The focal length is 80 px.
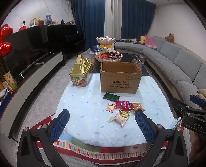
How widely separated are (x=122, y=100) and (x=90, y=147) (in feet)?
1.022

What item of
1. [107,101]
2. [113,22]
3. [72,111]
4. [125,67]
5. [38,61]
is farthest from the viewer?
[113,22]

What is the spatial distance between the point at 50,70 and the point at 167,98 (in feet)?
6.948

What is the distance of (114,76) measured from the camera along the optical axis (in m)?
0.416

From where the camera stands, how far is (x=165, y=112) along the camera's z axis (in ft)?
1.171

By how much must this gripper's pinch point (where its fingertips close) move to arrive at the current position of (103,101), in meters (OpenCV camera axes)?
(0.005, 0.047, 0.317)

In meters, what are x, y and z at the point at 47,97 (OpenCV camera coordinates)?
(-0.833, 0.153, 1.006)

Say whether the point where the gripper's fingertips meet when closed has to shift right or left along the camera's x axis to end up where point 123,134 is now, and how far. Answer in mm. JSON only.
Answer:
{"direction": "right", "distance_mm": 94}

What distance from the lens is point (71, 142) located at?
0.830ft

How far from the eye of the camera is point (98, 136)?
29.5 cm

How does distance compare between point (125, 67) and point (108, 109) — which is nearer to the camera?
point (108, 109)

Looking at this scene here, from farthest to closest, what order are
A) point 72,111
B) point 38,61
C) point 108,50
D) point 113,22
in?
point 113,22, point 38,61, point 108,50, point 72,111

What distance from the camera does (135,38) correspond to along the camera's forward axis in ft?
6.515

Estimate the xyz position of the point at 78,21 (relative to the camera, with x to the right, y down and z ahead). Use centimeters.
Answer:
(-82.3, -231.5, 197.7)

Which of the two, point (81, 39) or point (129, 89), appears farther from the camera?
point (81, 39)

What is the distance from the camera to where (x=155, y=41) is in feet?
5.987

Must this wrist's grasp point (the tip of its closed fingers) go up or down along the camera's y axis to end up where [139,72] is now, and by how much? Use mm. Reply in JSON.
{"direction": "up", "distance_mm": 127}

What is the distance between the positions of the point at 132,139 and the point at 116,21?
2.993m

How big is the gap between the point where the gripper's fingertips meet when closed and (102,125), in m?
0.250

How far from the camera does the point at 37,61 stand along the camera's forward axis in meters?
1.097

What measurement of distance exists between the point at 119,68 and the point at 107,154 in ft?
1.771

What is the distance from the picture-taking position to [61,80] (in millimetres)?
1329

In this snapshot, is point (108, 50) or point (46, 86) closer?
point (108, 50)

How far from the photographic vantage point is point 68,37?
1453 mm

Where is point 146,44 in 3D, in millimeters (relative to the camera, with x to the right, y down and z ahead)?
(1398, -1351, 1930)

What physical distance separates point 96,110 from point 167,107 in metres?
0.467

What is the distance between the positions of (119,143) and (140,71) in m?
0.392
